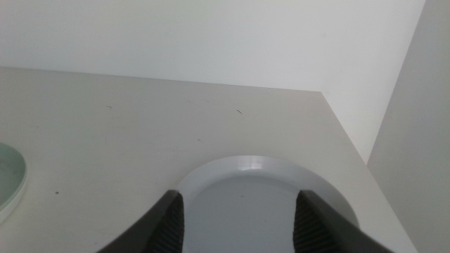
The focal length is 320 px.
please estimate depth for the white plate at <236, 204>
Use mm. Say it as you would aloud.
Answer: Three hundred forty-three millimetres
